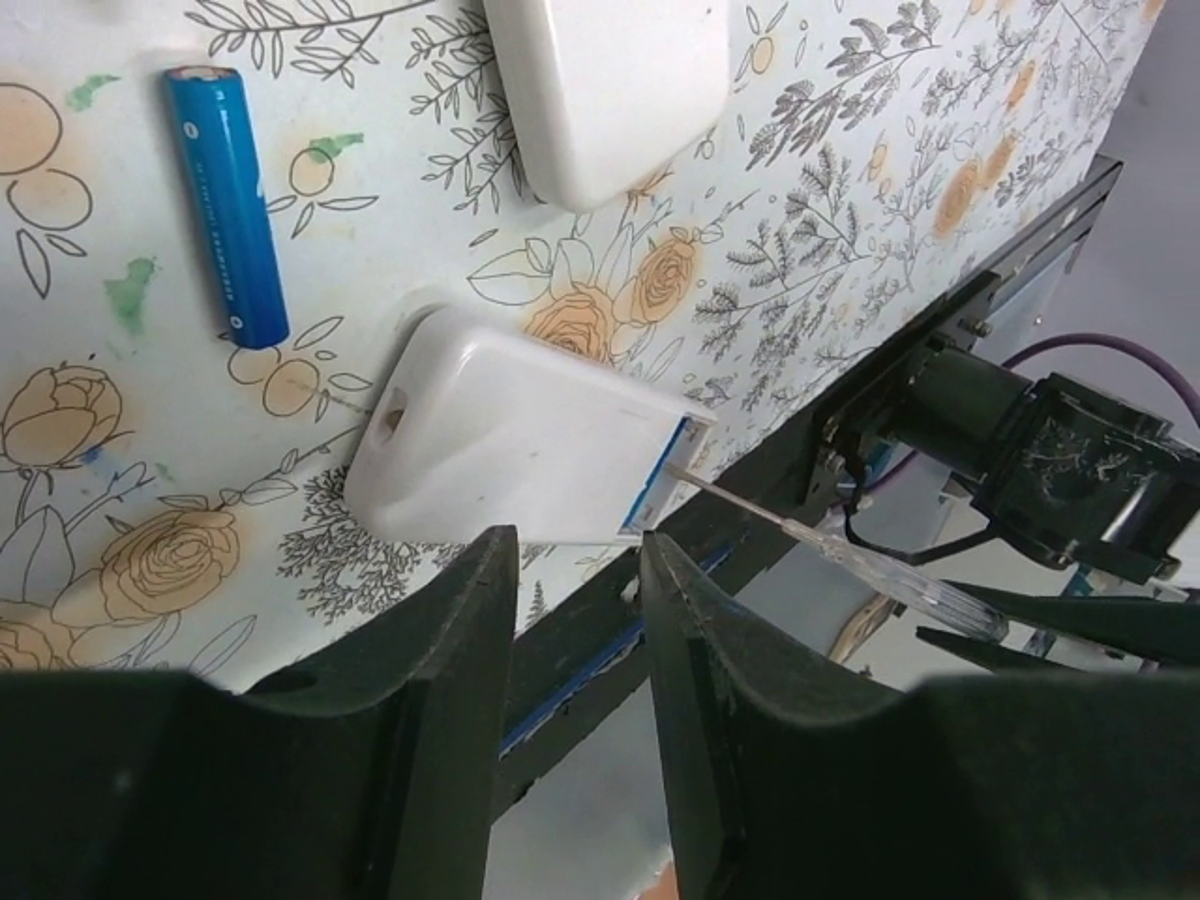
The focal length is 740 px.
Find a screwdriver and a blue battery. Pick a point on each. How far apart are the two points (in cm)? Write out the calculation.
Screwdriver: pixel (885, 572), depth ≈ 24.7 cm
Blue battery: pixel (210, 107), depth ≈ 10.3 cm
Gap across the image ≈ 17.8 cm
Depth gap = 24.7 - 10.3 = 14.4 cm
Straight-line distance = sqrt(gap across the image^2 + depth gap^2) = sqrt(17.8^2 + 14.4^2) = 22.9 cm
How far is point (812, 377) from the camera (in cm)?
33.8
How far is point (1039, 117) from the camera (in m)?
0.381
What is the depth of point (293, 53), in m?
0.115
